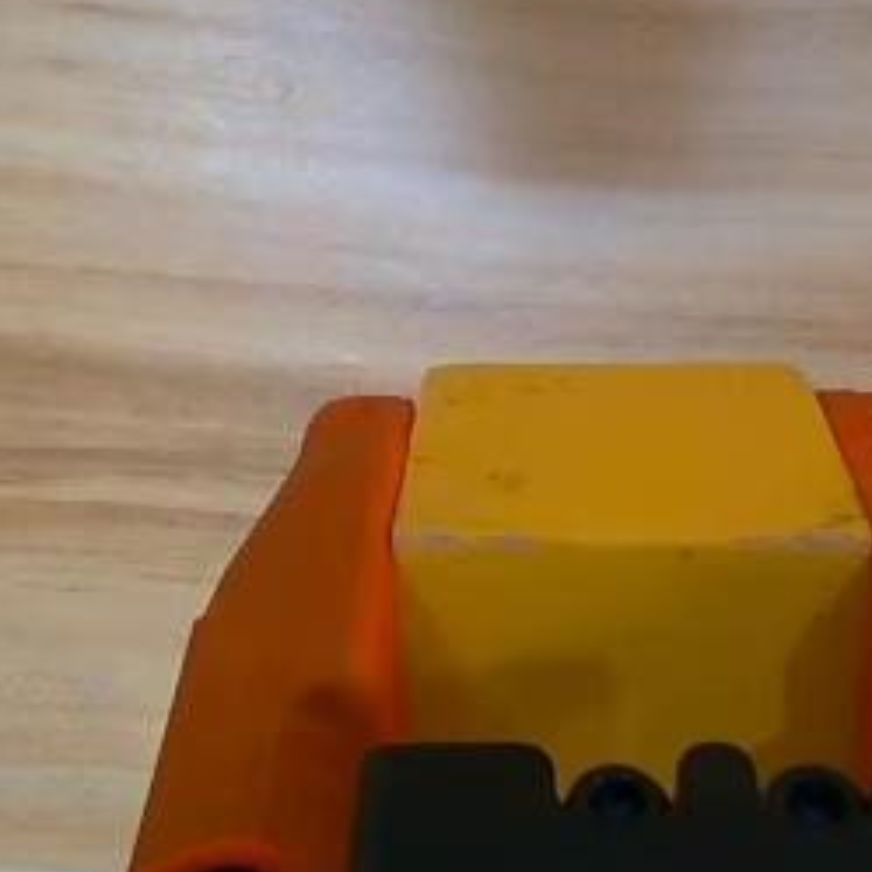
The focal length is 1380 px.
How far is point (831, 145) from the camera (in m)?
0.22
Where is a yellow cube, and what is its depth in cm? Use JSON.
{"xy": [635, 541], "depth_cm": 11.0}
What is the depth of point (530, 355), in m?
0.23
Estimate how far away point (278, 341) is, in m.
0.23
